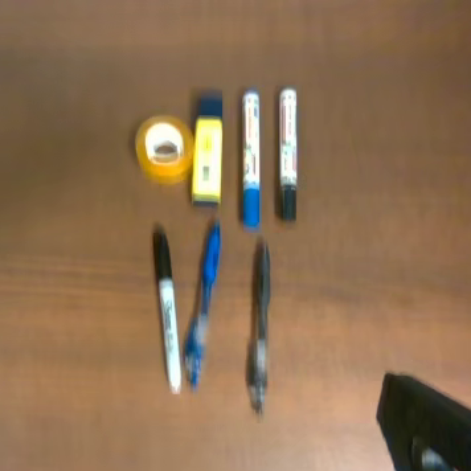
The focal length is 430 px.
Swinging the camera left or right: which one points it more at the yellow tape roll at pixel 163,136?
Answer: Left
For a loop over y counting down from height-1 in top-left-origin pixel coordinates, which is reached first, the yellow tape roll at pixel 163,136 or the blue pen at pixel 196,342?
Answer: The blue pen
